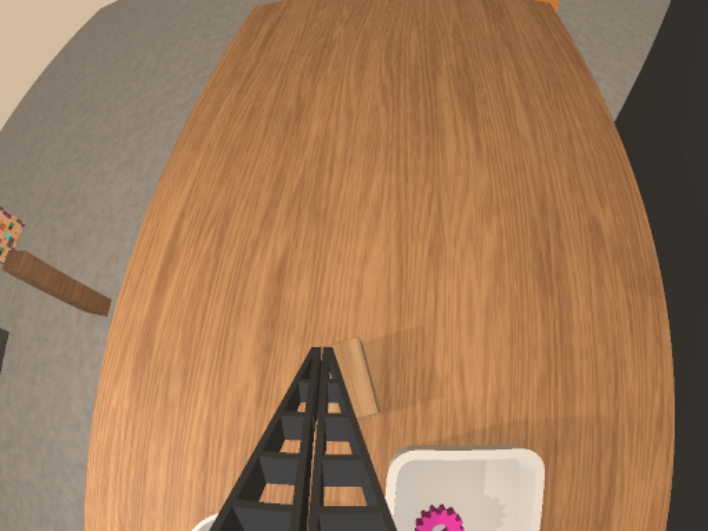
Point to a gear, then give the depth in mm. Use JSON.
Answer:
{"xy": [439, 517], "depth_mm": 186}

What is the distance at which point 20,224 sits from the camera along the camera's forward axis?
170.3 centimetres

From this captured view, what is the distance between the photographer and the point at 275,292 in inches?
11.26

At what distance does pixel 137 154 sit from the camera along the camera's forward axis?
1762mm

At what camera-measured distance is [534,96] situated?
34.0 centimetres

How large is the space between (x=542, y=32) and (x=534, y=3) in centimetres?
10.5

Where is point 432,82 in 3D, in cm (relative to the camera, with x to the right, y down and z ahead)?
(8.7, -20.4, 36.3)

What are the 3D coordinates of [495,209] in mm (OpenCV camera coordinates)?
(120, -47, 290)

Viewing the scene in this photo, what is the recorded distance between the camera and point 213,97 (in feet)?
1.332

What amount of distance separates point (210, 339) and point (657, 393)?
369 millimetres

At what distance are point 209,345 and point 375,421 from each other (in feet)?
0.474

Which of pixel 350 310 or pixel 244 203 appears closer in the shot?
pixel 350 310

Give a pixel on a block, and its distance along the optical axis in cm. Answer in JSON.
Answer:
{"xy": [356, 378], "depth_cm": 22.5}

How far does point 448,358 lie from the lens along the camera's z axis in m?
0.248

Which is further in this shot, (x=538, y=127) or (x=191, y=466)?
(x=538, y=127)

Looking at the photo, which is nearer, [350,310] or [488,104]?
[350,310]

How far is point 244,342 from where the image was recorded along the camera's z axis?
10.73 inches

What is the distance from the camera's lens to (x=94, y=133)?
196.7 cm

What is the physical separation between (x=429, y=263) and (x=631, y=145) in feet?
2.160
